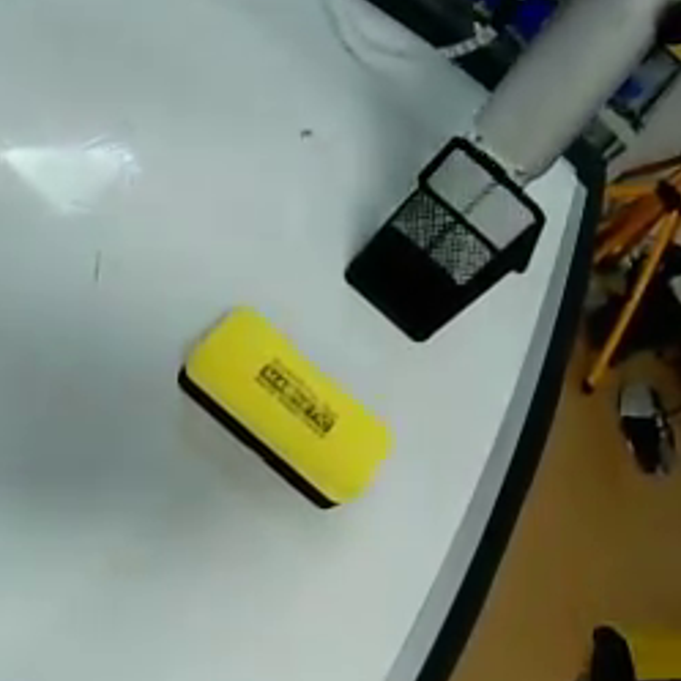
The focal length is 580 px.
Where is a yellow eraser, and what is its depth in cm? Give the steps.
Position in the image: (244, 373)
Opposite edges: (206, 339), (367, 480)
Apparent size = √((367 - 206)² + (480 - 339)²) = 214 px
True size ≈ 10.8 cm
Distance = focal length × true size / apparent size = 580 × 10.8 / 214 = 29.3 cm
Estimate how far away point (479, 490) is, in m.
0.343
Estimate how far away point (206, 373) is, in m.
0.285
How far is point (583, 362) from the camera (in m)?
1.763
